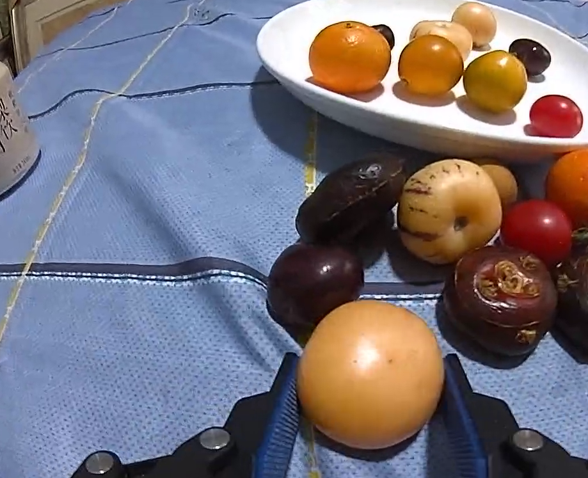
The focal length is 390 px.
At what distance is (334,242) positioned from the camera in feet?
0.45

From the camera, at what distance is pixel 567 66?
9.24 inches

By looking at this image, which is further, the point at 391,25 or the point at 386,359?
the point at 391,25

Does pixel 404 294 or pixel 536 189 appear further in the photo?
pixel 536 189

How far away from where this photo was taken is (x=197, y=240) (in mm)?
159

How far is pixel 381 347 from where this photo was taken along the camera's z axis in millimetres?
96

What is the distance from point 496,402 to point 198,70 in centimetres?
29.9

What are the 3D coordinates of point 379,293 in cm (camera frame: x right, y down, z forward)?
(3.2, 2.0, 14.3)

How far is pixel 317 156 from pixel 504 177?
0.09 meters

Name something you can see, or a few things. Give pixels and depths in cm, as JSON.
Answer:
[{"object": "pale orange round fruit", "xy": [371, 375], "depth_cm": 9.2}, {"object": "white oval plate", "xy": [440, 135], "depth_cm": 15.1}]

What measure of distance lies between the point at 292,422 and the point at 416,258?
0.273 feet

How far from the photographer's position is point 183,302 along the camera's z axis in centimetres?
14.7

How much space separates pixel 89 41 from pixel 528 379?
21.76 inches

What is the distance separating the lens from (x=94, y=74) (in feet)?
1.04

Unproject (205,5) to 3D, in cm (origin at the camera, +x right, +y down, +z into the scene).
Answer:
(-12.5, -29.6, 43.2)

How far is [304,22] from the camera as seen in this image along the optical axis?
0.888 ft

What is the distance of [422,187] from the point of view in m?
0.13

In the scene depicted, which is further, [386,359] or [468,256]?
[468,256]
